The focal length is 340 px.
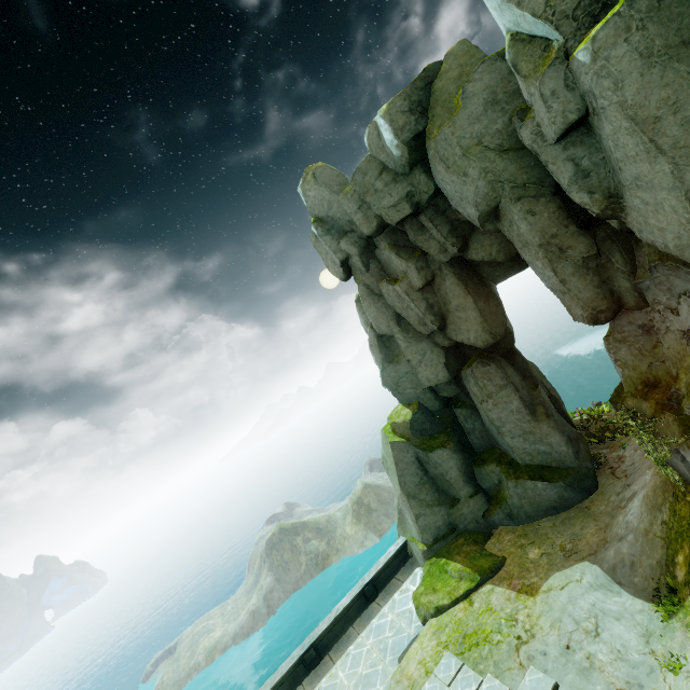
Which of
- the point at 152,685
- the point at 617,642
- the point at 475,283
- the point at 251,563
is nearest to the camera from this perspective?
the point at 617,642

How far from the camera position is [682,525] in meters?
8.74

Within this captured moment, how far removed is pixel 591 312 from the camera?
389 inches

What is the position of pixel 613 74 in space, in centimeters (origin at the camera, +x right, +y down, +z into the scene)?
(450, -452, 578)

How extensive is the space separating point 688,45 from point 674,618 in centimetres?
1202

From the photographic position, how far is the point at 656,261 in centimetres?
794

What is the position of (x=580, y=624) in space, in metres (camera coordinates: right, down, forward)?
(6.71, 7.97, 9.83)

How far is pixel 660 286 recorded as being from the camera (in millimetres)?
8367

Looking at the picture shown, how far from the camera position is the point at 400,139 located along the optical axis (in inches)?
426

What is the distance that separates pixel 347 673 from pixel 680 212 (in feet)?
61.3

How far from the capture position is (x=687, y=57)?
17.4ft

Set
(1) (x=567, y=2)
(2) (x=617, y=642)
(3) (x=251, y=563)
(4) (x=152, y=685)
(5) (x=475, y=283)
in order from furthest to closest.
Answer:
(3) (x=251, y=563) > (4) (x=152, y=685) > (5) (x=475, y=283) > (2) (x=617, y=642) > (1) (x=567, y=2)

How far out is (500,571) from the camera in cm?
1320

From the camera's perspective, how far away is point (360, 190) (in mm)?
13867

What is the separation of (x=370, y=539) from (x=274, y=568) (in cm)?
1483

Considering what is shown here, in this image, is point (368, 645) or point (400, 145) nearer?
point (400, 145)

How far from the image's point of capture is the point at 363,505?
49.2 m

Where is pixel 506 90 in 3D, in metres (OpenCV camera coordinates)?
(4.39, -6.95, 9.40)

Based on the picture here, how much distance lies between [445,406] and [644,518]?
9569 millimetres

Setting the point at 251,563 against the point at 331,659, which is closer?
the point at 331,659

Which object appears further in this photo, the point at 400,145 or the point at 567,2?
the point at 400,145

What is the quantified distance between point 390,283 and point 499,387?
22.6ft

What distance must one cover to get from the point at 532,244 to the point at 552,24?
16.1ft
